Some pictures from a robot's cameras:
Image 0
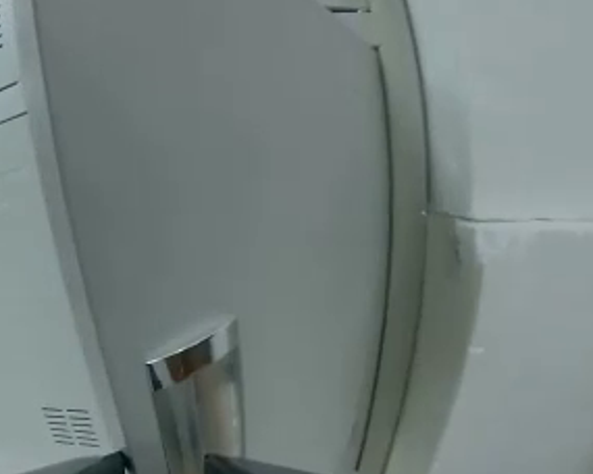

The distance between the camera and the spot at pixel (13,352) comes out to 22.6 cm.
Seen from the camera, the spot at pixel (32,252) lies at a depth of 22.0 cm.
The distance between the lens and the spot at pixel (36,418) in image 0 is 24.0 cm.
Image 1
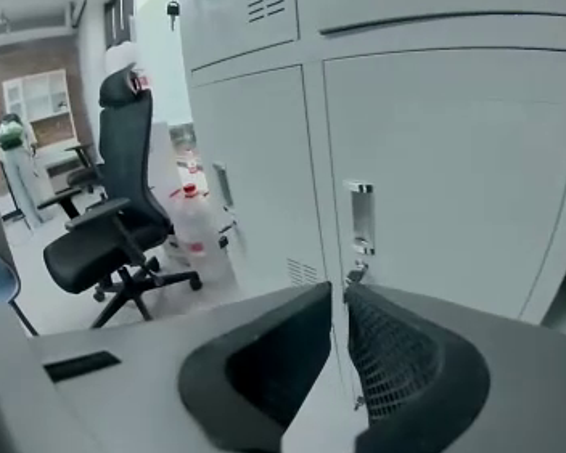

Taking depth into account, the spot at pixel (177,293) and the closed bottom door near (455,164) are 149.2 cm apart.
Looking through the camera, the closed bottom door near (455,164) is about 19.0 cm away.
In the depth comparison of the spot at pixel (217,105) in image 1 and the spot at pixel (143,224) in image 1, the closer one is the spot at pixel (217,105) in image 1.
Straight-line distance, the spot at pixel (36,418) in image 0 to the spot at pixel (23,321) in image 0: 14.2 cm.
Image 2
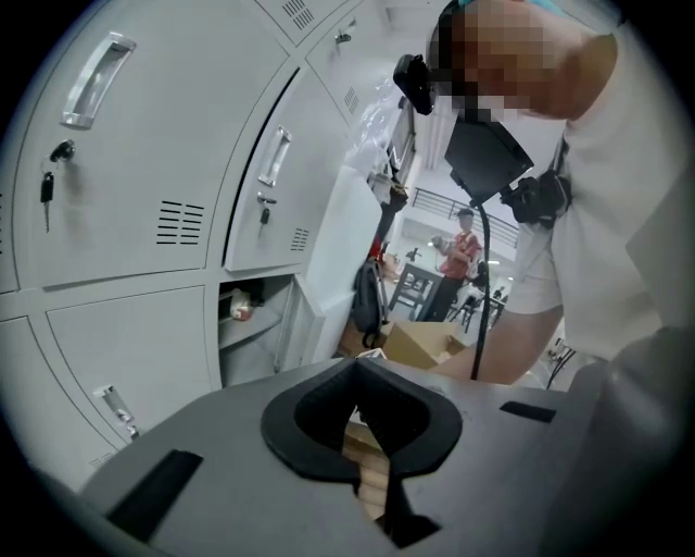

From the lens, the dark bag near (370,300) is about 97.5 cm away.
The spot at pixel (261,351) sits 62.3 cm from the camera.
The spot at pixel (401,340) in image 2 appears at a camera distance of 90.7 cm.
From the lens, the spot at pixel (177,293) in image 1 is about 139.6 cm away.
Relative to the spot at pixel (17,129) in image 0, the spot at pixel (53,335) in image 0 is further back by 3.1 cm.
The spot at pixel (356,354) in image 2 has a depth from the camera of 110.5 cm.
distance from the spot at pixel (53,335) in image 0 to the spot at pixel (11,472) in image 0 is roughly 29.8 cm
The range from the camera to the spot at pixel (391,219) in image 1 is 27.2 cm.
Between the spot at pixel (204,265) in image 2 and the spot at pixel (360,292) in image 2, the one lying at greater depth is the spot at pixel (360,292) in image 2.
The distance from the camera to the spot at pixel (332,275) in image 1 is 39.8 cm.
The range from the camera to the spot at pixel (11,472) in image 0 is 24.1 cm.
